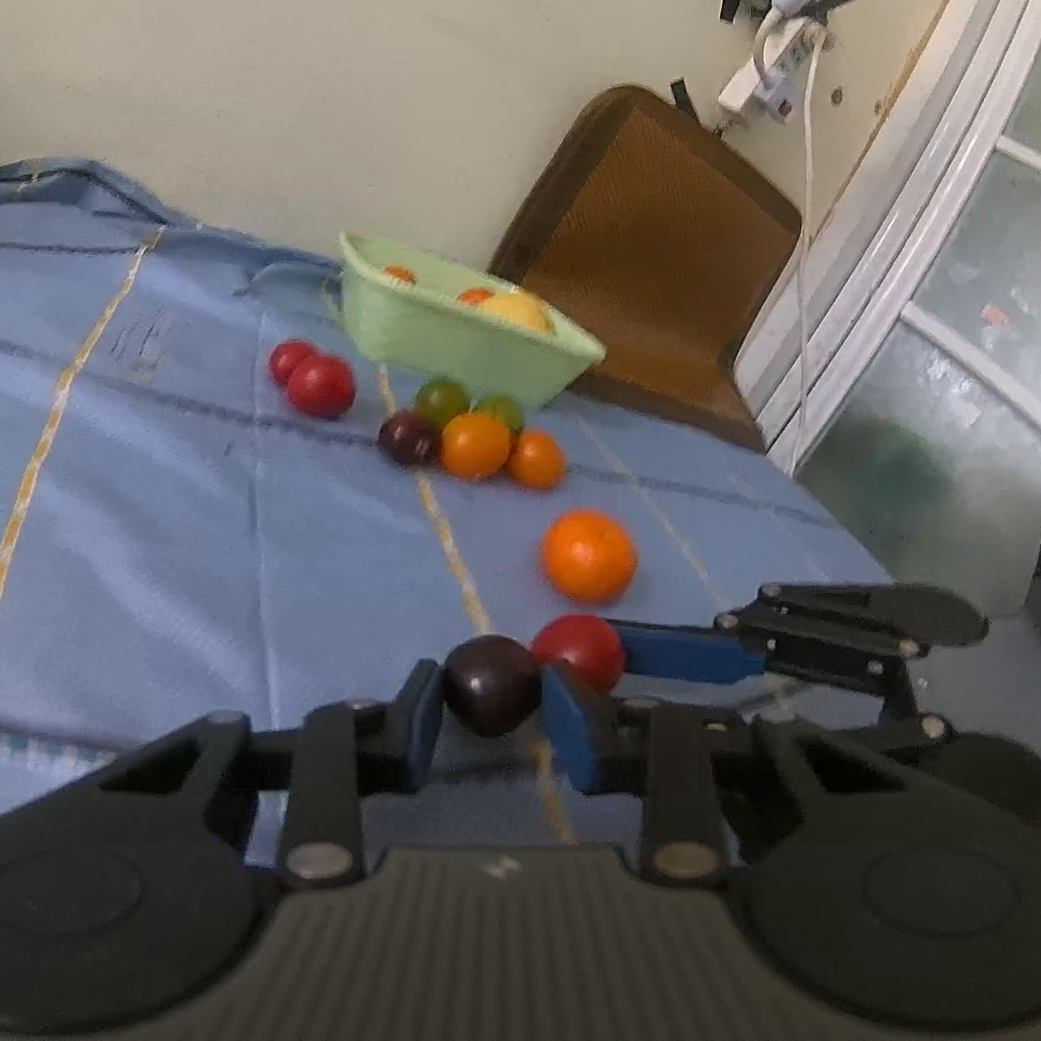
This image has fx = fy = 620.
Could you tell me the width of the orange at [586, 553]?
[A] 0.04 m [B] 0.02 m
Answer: [A]
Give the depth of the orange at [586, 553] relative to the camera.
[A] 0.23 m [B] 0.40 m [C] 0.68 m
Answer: [A]
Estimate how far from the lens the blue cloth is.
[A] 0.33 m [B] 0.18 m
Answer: [B]
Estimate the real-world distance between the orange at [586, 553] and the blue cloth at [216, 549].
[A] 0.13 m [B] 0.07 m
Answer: [A]
